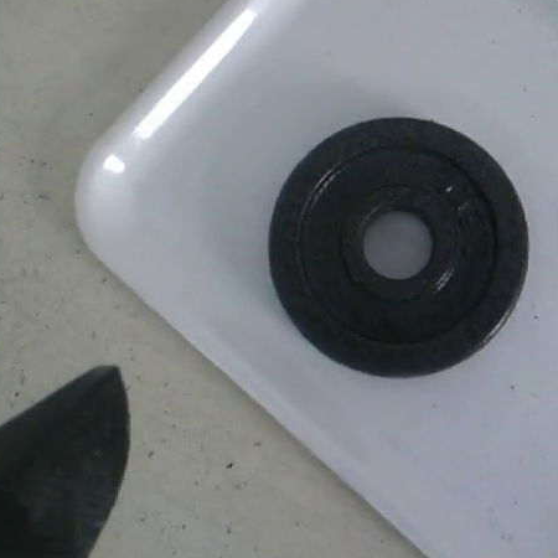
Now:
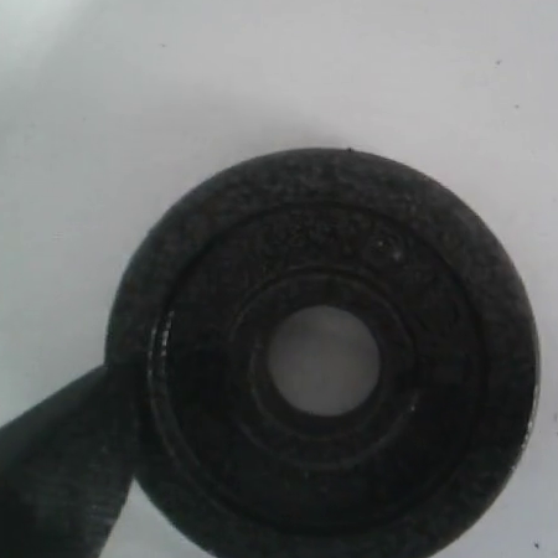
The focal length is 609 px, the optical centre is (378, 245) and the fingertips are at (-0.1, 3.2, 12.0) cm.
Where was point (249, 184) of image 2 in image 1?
[373, 128]
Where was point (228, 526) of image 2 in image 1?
[332, 328]
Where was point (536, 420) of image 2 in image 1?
[522, 292]
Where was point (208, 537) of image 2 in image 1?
[319, 333]
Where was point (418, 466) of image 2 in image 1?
[447, 307]
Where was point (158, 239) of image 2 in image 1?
[316, 155]
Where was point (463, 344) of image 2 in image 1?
[484, 240]
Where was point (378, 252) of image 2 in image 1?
[442, 180]
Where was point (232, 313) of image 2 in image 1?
[349, 204]
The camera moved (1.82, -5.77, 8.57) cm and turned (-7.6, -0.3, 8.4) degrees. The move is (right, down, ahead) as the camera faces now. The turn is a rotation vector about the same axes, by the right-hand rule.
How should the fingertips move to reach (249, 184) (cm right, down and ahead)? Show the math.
In image 1: (373, 128)
Lens distortion: small
Corrected for the turn = (373, 128) rotated by (7.6, 0.3, -8.4) degrees = (352, 44)
Shift in y = 44 − 184 = -140 px
Pixels from centre = 44 − 245 = -201 px
Depth = (focal length × move down − pixels from centre × move ahead) ÷ shift = (609 × (-5.77) − (-201) × 8.57) ÷ (-140) = (-3513.93 − (-1722.57)) ÷ (-140) = -1791.36 ÷ (-140) = 12.8 cm
Right of the camera = (x − centre x) × depth ÷ focal length = (249 − 378) × 12.8 ÷ 609 = -2.7 cm
Down from the camera = (y − centre y) × depth ÷ focal length = (184 − 245) × 12.8 ÷ 609 = -1.3 cm
Offset = (right, down, depth) − fingertips = (-2.7, -1.3, 12.8) − (-0.1, 3.2, 12.0) = (-2.6, -4.5, 0.8) cm
Between the fingers? no
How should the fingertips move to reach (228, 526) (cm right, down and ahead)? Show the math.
In image 1: (332, 328)
Lens distortion: small
Corrected for the turn = (332, 328) rotated by (7.6, 0.3, -8.4) degrees = (342, 253)
Shift in y = 253 − 526 = -273 px
Pixels from centre = 253 − 245 = 8 px
Depth = (focal length × move down − pixels from centre × move ahead) ÷ shift = (609 × (-5.77) − 8 × 8.57) ÷ (-273) = (-3513.93 − 68.56) ÷ (-273) = -3582.49 ÷ (-273) = 13.1 cm
Right of the camera = (x − centre x) × depth ÷ focal length = (228 − 378) × 13.1 ÷ 609 = -3.2 cm
Down from the camera = (y − centre y) × depth ÷ focal length = (526 − 245) × 13.1 ÷ 609 = 6.0 cm
Offset = (right, down, depth) − fingertips = (-3.2, 6.0, 13.1) − (-0.1, 3.2, 12.0) = (-3.1, 2.8, 1.1) cm
Between the fingers? no
